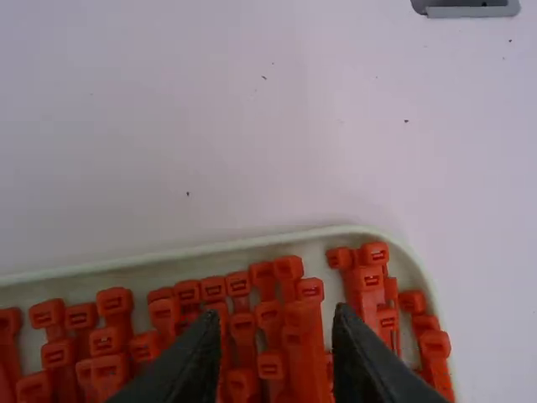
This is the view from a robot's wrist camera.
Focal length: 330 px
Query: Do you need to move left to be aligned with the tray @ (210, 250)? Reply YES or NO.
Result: YES
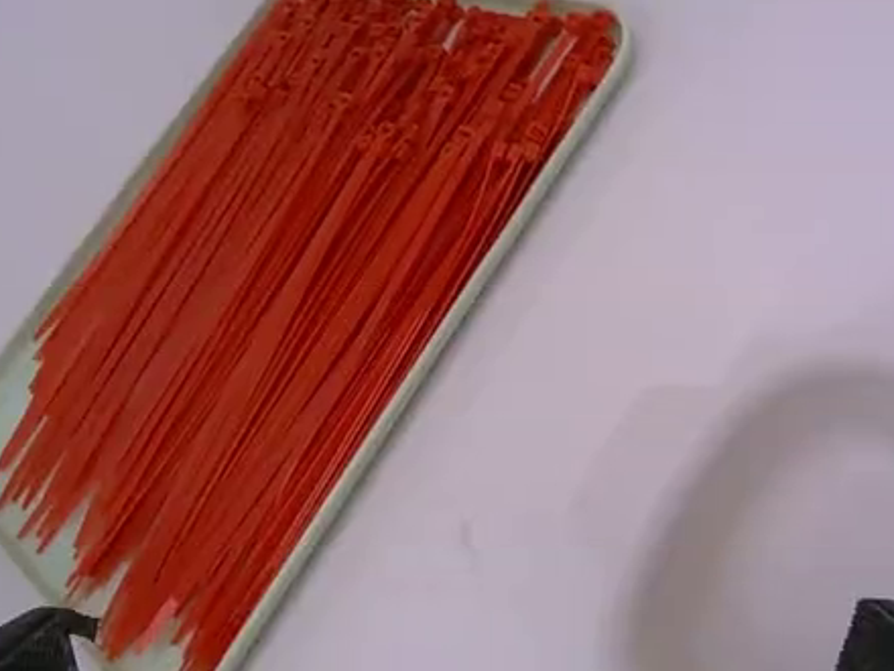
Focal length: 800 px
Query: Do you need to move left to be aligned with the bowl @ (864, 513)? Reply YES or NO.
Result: NO
